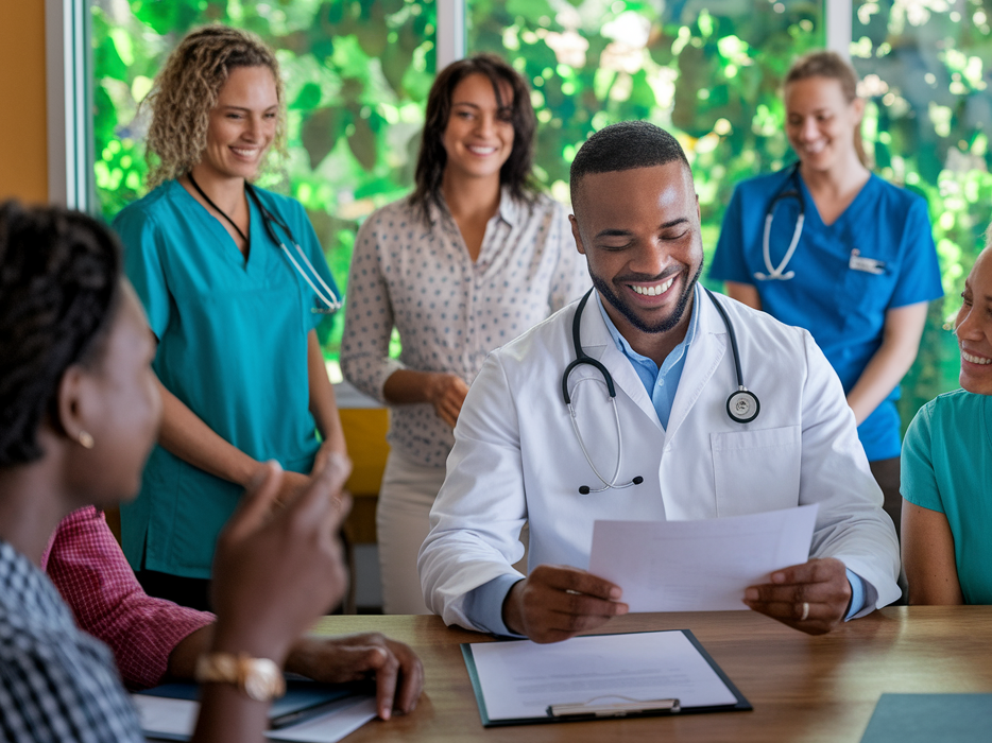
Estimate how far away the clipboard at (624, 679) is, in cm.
128.2
